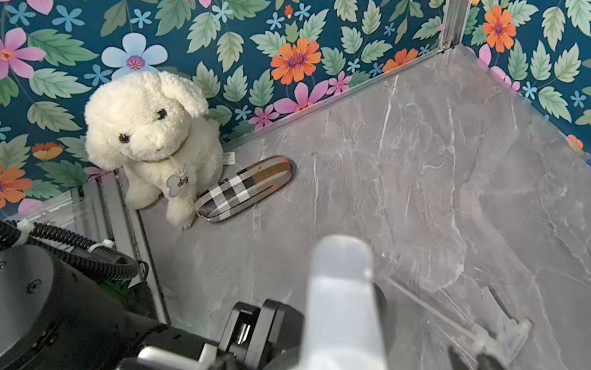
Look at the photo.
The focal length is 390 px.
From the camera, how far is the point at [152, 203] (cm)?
Approximately 69.0 cm.

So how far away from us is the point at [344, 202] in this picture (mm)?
652 mm, roughly.

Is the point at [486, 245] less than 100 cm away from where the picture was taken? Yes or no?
Yes

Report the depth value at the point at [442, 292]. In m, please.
Roughly 0.553 m from the viewpoint.

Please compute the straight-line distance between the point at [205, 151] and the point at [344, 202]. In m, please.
Straight line: 0.238 m.

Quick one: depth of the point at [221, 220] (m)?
It's 0.643 m away.

